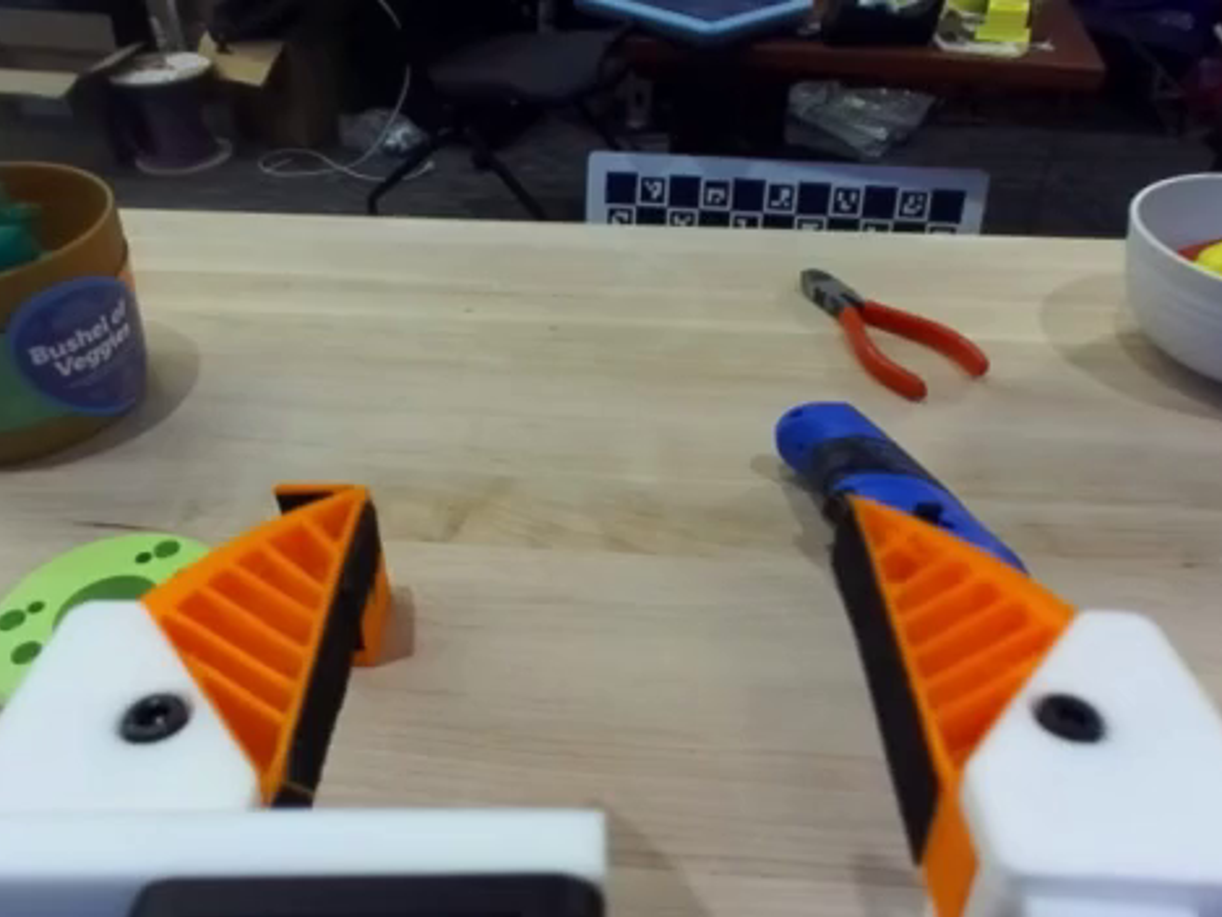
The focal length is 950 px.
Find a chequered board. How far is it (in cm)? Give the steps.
Location: (644, 186)
Opposite edges: (587, 186), (982, 202)
Size in pixels = √((982 − 587)² + (202 − 186)²) = 395 px
True size ≈ 63.5 cm
Distance from the camera = focal length × true size / size in pixels = 950 × 63.5 / 395 = 152.7 cm
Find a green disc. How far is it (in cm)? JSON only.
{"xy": [113, 569], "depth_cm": 36.9}
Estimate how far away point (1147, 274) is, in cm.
48.6
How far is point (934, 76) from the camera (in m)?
1.299
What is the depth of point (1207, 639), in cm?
36.7
